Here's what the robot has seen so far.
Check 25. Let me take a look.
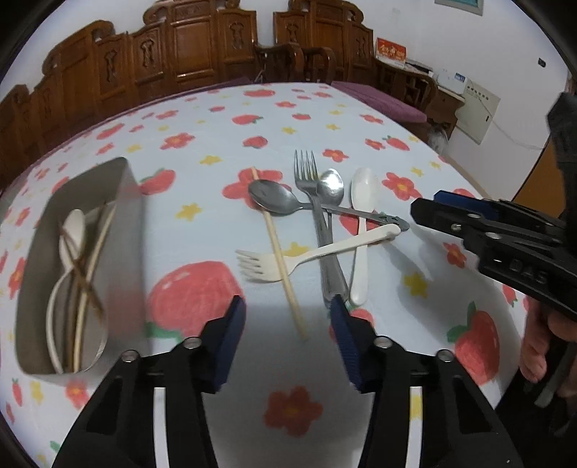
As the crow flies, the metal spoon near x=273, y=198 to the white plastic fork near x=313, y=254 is 0.063 m.
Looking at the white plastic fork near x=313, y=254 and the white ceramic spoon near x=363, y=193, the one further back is the white ceramic spoon.
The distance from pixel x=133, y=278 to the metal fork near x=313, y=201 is 0.173 m.
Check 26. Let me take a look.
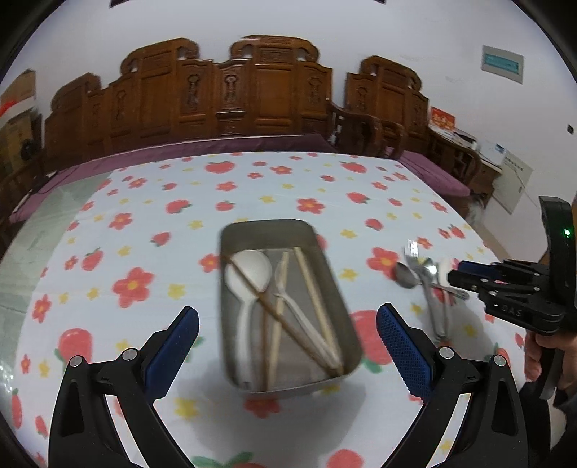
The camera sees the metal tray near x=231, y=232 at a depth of 0.283 m.
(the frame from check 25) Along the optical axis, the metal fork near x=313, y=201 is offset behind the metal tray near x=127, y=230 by 0.067 m.
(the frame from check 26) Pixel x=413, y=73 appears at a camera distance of 1.032 m.
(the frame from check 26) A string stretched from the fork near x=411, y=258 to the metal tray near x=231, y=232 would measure 0.298 m.
